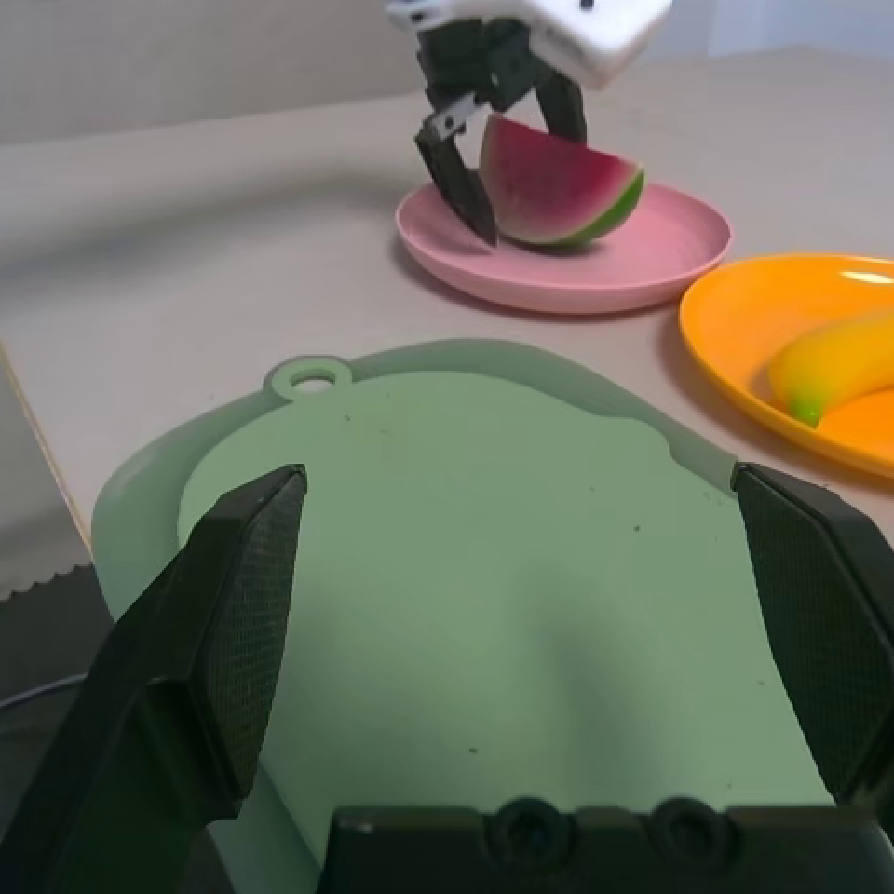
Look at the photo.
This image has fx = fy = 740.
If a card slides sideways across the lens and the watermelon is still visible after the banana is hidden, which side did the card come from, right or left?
Right.
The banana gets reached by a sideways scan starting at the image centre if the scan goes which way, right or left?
Right.
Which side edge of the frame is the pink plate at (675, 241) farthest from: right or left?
Left.
